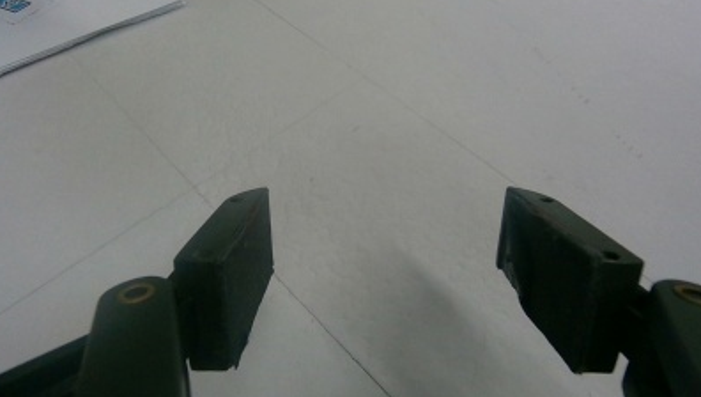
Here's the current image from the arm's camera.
[request] How do the surface at (48,225) and the surface at (535,73) compare, which is closer to the camera?
[reply] the surface at (48,225)
[request] How far away from the viewer does the surface at (25,186) sit?
[reply] roughly 5.3 inches
[request] which one is more distant the surface at (216,339) or the surface at (342,312)
[reply] the surface at (342,312)
[request] Of the surface at (608,238) and the surface at (349,273), which has the smaller depth?
[reply] the surface at (608,238)
[request] Roughly how far is the surface at (216,339) from the surface at (48,225) in the actual scene?
[reply] roughly 3.9 inches
[request] Roughly how far is the surface at (342,312) from the surface at (535,73) in the actual scene?
[reply] roughly 6.1 inches
[request] how far is it the surface at (608,238) to the surface at (349,273)
[reply] roughly 3.0 inches
